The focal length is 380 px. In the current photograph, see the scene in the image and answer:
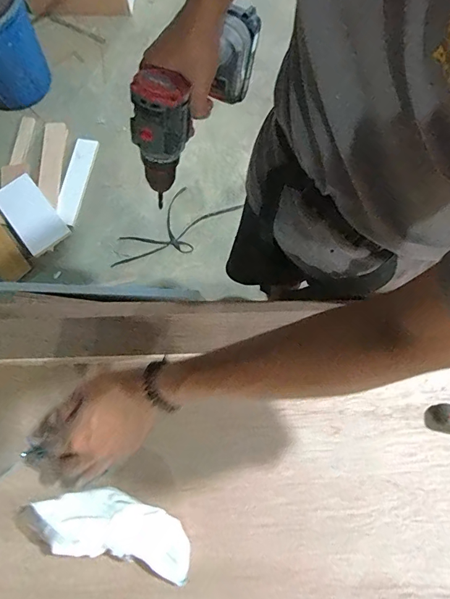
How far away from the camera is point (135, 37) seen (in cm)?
202.2

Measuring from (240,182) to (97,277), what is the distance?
2.340 ft

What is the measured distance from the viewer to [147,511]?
1.488 ft

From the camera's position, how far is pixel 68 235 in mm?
1597

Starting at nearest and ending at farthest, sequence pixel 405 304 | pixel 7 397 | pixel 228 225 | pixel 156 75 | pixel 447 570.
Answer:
1. pixel 405 304
2. pixel 156 75
3. pixel 447 570
4. pixel 7 397
5. pixel 228 225

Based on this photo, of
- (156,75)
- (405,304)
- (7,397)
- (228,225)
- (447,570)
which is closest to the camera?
(405,304)

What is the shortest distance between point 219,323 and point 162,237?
1.20m

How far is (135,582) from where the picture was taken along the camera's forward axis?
46.0 cm

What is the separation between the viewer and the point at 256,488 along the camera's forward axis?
485 mm

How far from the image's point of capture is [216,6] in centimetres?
38.4

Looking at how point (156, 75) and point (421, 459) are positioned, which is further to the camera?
point (421, 459)

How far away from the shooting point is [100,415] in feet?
1.25

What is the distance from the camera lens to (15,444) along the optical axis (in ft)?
1.65

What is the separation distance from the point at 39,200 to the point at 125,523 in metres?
1.62

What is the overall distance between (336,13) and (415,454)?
49.3 cm

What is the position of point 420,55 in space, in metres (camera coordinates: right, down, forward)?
(0.105, -0.132, 0.207)

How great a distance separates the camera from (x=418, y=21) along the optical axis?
0.633 feet

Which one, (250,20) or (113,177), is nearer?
(250,20)

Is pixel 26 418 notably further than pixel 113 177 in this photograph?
No

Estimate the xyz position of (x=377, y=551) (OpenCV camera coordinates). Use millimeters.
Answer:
(185, 304, 465)

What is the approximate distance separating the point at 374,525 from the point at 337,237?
355mm

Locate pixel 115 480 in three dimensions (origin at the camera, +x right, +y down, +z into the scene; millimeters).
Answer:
(-139, 229, 486)

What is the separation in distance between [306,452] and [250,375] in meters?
0.22
